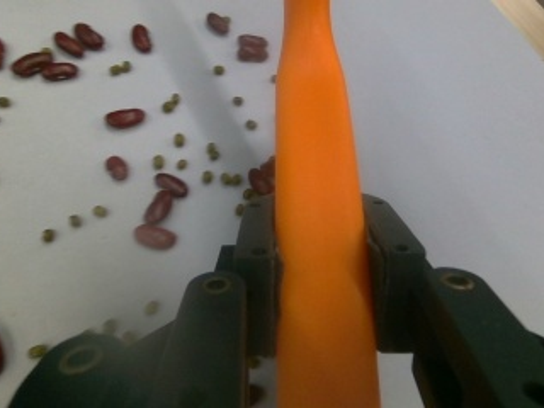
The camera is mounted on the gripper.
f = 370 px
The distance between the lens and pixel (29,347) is 12 cm.
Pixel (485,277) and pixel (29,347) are 19 cm apart.
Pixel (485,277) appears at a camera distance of 17 cm.
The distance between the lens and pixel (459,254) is 17 cm.
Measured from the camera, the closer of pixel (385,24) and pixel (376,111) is pixel (376,111).
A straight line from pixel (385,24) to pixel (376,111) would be 7 cm long.
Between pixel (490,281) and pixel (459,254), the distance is 2 cm.
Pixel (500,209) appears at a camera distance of 19 cm.
